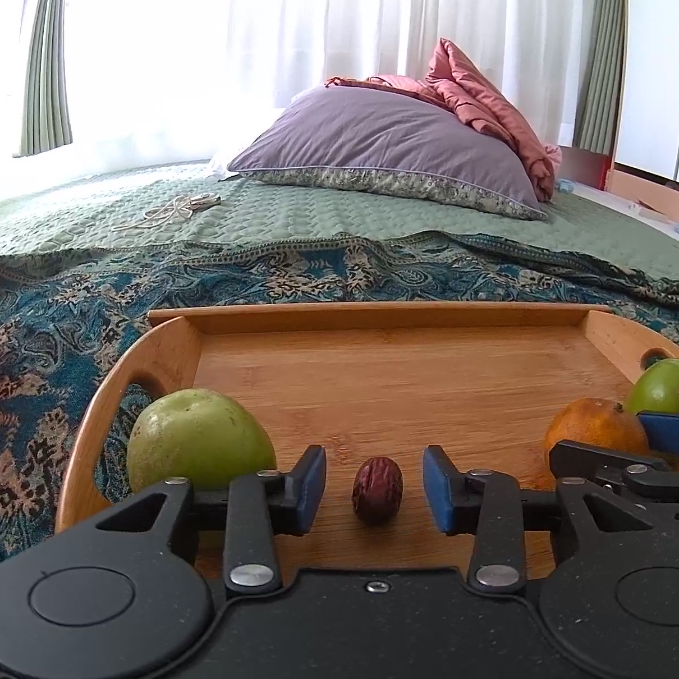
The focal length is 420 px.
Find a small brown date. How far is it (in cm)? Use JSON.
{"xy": [377, 491], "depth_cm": 15.9}
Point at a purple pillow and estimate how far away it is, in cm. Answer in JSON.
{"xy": [395, 145], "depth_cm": 79.2}
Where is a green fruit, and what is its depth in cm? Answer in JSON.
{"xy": [200, 441], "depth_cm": 12.8}
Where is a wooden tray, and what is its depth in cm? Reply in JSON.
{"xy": [395, 368], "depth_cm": 26.1}
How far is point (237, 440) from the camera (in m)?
0.135
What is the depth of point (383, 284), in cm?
38.9
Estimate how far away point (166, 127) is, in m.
1.252
